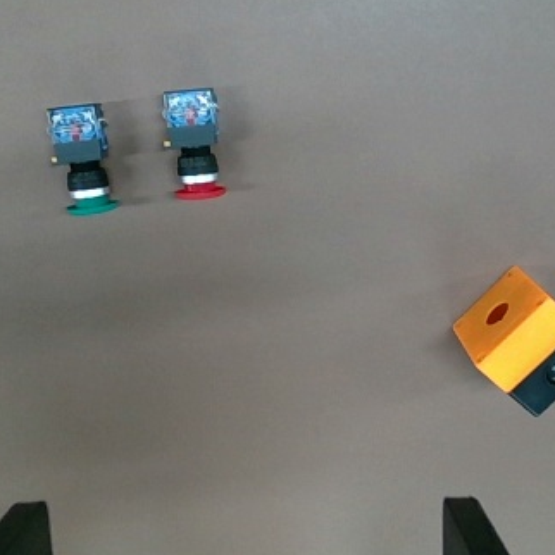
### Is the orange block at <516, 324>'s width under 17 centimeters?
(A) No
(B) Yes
(B)

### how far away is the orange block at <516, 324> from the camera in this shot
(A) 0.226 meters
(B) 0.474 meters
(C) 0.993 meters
(B)

